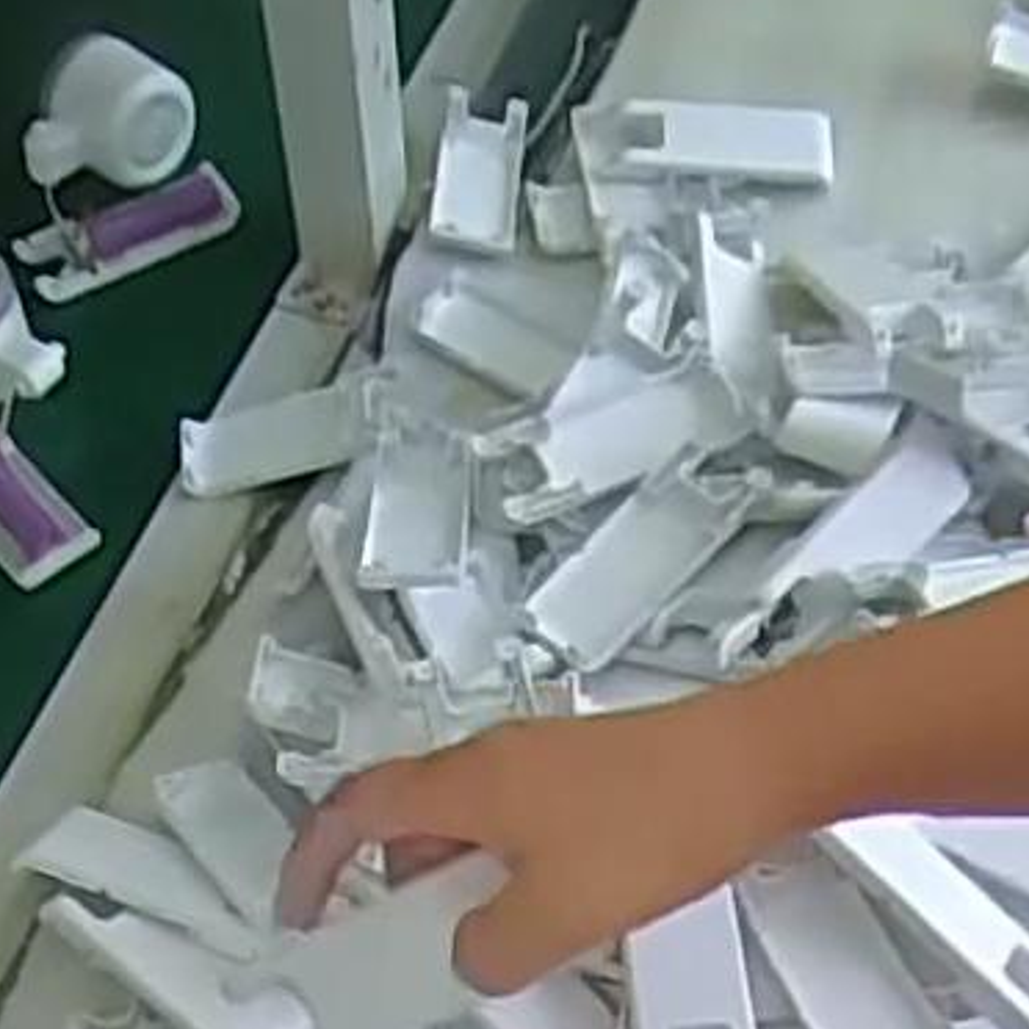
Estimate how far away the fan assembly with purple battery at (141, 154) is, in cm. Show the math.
Endpoints: (66, 46), (160, 264)
Physical span ≈ 11.2 cm
Span in the image = √((160 - 66)² + (264 - 46)²) = 237 px
Focal length ≈ 1750 px
Depth = focal length · physical span / span in the image = 1750 · 11.2 / 237 = 82.7 cm
